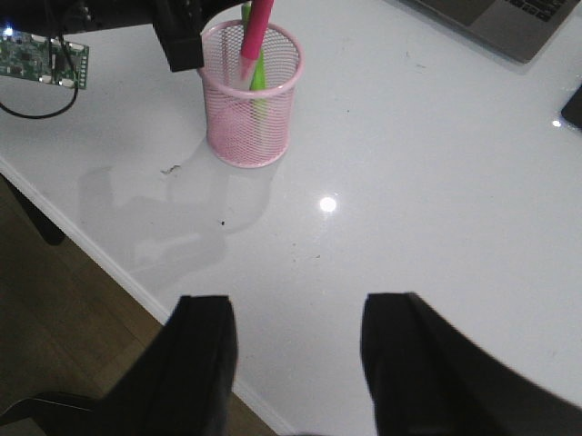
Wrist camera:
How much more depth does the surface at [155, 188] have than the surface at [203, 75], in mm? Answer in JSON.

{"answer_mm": 58}

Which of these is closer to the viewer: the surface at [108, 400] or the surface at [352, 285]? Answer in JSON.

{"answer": "surface at [108, 400]"}

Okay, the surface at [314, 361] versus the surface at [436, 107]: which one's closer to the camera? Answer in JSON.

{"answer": "surface at [314, 361]"}

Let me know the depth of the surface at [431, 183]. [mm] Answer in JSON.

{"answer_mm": 434}

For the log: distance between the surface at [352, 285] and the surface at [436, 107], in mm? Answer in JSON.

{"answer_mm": 235}

